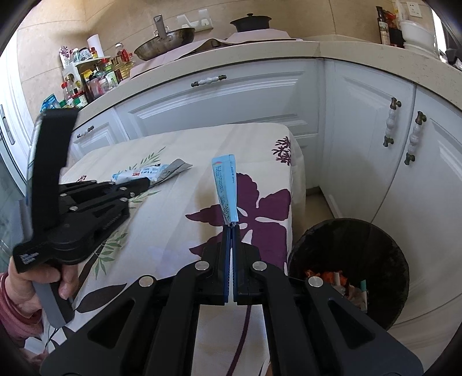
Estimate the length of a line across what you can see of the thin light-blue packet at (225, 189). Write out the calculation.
True size ≈ 1.6 cm
Edge pixels: (217, 190), (236, 189)
Size in the image = √((236 − 217)² + (190 − 189)²) = 19 px
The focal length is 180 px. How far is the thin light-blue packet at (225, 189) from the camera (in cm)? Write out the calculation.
Distance from the camera = focal length × true size ÷ size in the image = 180 × 1.6 ÷ 19 = 15.2 cm
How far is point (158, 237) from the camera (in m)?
0.17
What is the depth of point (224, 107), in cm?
58.3
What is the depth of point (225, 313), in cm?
10.7
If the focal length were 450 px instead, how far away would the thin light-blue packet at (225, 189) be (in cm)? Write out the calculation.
Distance from the camera = focal length × true size ÷ size in the image = 450 × 1.6 ÷ 19 = 37.9 cm
